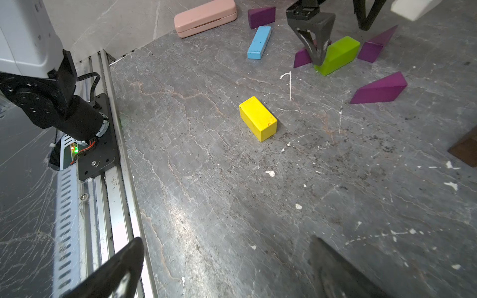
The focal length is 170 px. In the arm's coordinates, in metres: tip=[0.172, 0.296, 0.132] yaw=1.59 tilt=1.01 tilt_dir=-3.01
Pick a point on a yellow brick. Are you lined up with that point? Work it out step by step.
Yellow brick: at (259, 119)
Spot straight below the gripper: (248, 250)
Error right in the image: about 0.026 m
Error up in the image: about 0.154 m
Image right, in the arm's axes = (cos(yaw), sin(yaw)) = (cos(1.59), sin(1.59)) = (-0.019, 1.000)
Image up, in the arm's axes = (-sin(yaw), cos(yaw)) = (-1.000, -0.019)
Move = error right * image right + error up * image up = 0.026 * (-0.019, 1.000) + 0.154 * (-1.000, -0.019) = (-0.154, 0.023) m
Target = tip + move = (0.172, 0.296) + (-0.154, 0.023) = (0.018, 0.319) m
Distance to move = sqrt((-0.154)^2 + 0.023^2) = 0.156 m
Lined up (within 0.02 m)? 0.156 >= 0.02, so no
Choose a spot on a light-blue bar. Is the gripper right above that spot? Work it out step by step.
Light-blue bar: at (264, 31)
Spot straight below the gripper: (248, 250)
Error right in the image: about 0.055 m
Error up in the image: about 0.386 m
Image right, in the arm's axes = (cos(yaw), sin(yaw)) = (cos(1.59), sin(1.59)) = (-0.019, 1.000)
Image up, in the arm's axes = (-sin(yaw), cos(yaw)) = (-1.000, -0.019)
Move = error right * image right + error up * image up = 0.055 * (-0.019, 1.000) + 0.386 * (-1.000, -0.019) = (-0.387, 0.048) m
Target = tip + move = (0.172, 0.296) + (-0.387, 0.048) = (-0.215, 0.344) m
Distance to move = sqrt((-0.387)^2 + 0.048^2) = 0.390 m
Lined up (within 0.02 m)? 0.390 >= 0.02, so no
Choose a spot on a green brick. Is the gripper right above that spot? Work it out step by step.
Green brick: at (341, 52)
Spot straight below the gripper: (248, 250)
Error right in the image: about 0.168 m
Error up in the image: about 0.263 m
Image right, in the arm's axes = (cos(yaw), sin(yaw)) = (cos(1.59), sin(1.59)) = (-0.019, 1.000)
Image up, in the arm's axes = (-sin(yaw), cos(yaw)) = (-1.000, -0.019)
Move = error right * image right + error up * image up = 0.168 * (-0.019, 1.000) + 0.263 * (-1.000, -0.019) = (-0.266, 0.163) m
Target = tip + move = (0.172, 0.296) + (-0.266, 0.163) = (-0.094, 0.459) m
Distance to move = sqrt((-0.266)^2 + 0.163^2) = 0.312 m
Lined up (within 0.02 m)? 0.312 >= 0.02, so no
